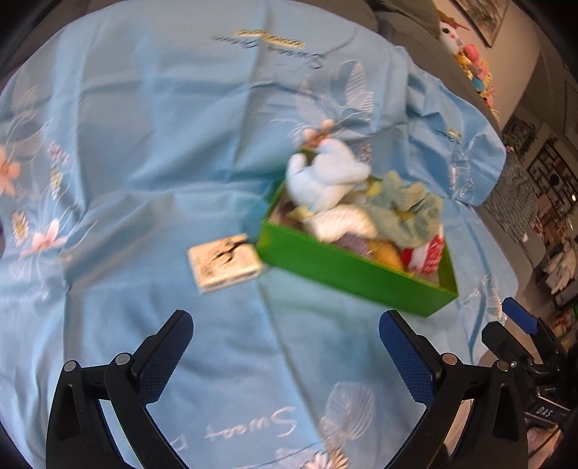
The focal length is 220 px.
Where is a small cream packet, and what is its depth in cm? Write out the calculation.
Location: (224, 265)
Edges: (192, 272), (257, 252)
Span in pixels = √((257 - 192)² + (272 - 252)²) = 68 px
Actual span ≈ 7.7 cm
Depth = focal length × actual span / span in pixels = 220 × 7.7 / 68 = 24.9 cm
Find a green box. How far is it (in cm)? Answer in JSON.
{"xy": [346, 274], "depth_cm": 24.6}
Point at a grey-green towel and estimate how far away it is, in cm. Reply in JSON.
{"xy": [404, 209], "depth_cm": 23.3}
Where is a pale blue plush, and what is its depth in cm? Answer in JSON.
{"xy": [328, 177], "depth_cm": 24.6}
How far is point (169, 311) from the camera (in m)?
0.211
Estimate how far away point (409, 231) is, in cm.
22.8
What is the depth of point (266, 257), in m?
0.265
